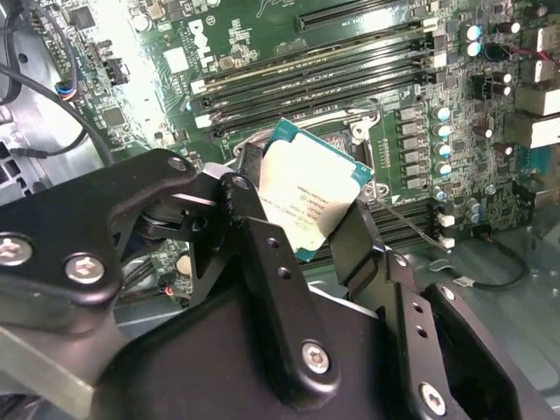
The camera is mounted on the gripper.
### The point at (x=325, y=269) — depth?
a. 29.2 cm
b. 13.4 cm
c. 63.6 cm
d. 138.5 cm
a.

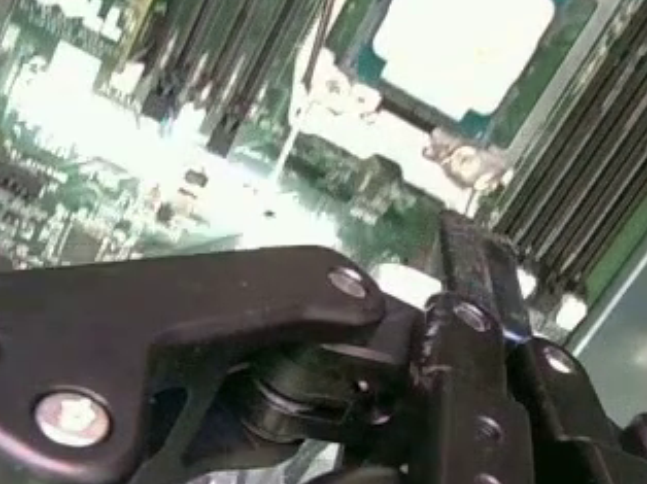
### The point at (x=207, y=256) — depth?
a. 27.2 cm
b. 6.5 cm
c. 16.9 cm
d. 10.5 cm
d.

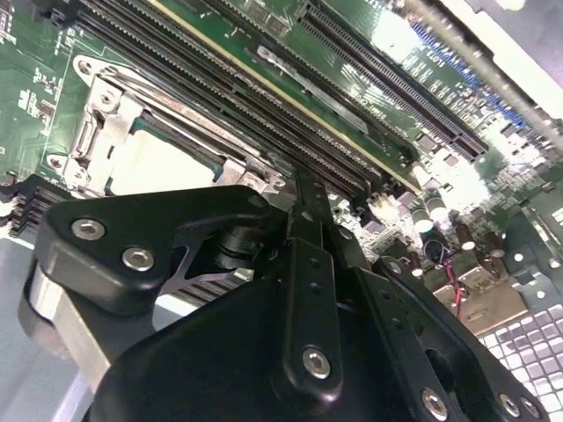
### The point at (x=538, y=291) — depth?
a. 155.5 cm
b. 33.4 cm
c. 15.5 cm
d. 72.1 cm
c.

